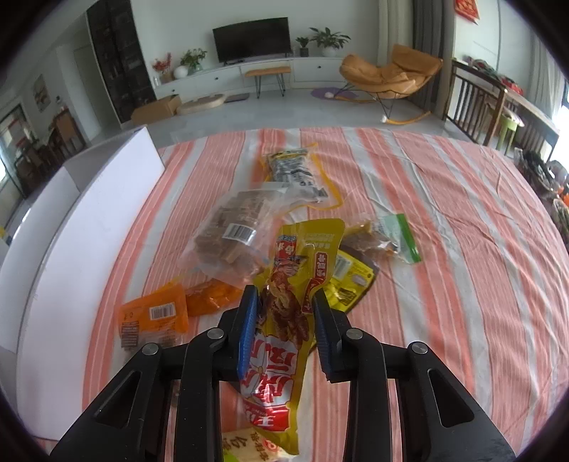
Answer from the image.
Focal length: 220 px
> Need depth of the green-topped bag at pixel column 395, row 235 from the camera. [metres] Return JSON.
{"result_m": 0.219}
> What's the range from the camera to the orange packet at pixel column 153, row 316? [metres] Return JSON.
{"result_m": 0.180}
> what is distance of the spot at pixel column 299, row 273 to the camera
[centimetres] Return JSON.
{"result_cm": 12.1}
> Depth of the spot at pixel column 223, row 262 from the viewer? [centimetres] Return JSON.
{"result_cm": 20.1}
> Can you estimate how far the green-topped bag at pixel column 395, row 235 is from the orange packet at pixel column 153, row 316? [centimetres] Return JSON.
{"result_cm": 26.7}
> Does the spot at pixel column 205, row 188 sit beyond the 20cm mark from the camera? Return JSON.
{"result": true}
